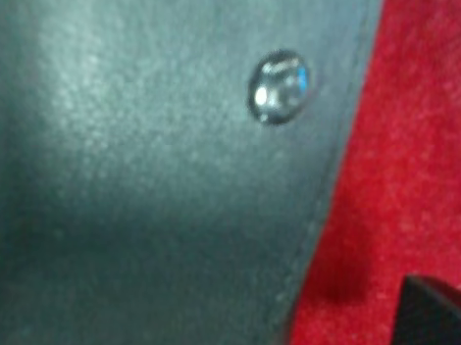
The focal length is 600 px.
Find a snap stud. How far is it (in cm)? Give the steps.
Position in the image: (279, 85)
Edge pixels: (252, 114), (305, 61)
Size in the image = √((305 − 252)² + (114 − 61)²) = 75 px
Actual size ≈ 1.0 cm
Depth = focal length × actual size ÷ size in the image = 600 × 1.0 ÷ 75 = 8.0 cm
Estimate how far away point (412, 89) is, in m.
0.115
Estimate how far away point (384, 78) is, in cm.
11.4
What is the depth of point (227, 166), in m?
0.083
